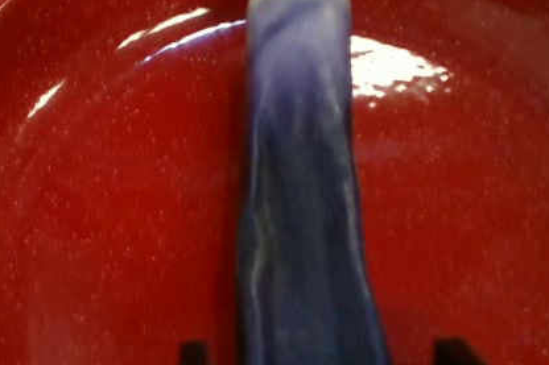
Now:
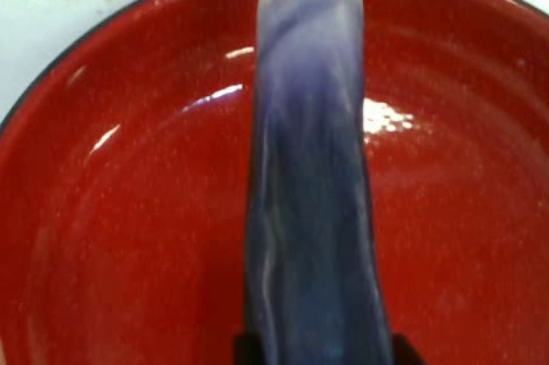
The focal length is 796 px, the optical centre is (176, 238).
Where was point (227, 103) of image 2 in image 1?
[199, 48]
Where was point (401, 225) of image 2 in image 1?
[413, 194]
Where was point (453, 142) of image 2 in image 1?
[472, 92]
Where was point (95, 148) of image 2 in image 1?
[37, 109]
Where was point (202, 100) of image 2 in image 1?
[168, 46]
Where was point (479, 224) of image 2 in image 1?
[507, 190]
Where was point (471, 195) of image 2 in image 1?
[497, 155]
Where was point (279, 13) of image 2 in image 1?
moved
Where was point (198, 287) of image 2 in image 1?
[167, 277]
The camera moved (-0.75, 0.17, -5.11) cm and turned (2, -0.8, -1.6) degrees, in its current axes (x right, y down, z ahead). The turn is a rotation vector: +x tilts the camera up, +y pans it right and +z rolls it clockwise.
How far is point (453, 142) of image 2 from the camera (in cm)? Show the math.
In image 1: (472, 92)
Lens distortion: small
Corrected for the turn = (472, 92) rotated by (-2, 0.8, 1.6) degrees = (487, 128)
Shift in x = 487 - 453 = 34 px
Pixels from centre = 487 - 176 = 311 px
Depth = (focal length * move right - pixels from centre * move ahead) / shift = (796 * (-0.75) - 311 * (-5.11)) / 34 = (-597 - (-1589.21)) / 34 = 992.21 / 34 = 29.2 cm
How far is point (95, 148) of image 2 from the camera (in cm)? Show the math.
In image 1: (37, 109)
Lens distortion: small
Corrected for the turn = (37, 109) rotated by (-2, 0.8, 1.6) degrees = (52, 134)
Shift in x = 52 - 95 = -43 px
Pixels from centre = 52 - 176 = -124 px
Depth = (focal length * move right - pixels from centre * move ahead) / shift = (796 * (-0.75) - (-124) * (-5.11)) / (-43) = (-597 - 633.64) / (-43) = -1230.64 / (-43) = 28.6 cm
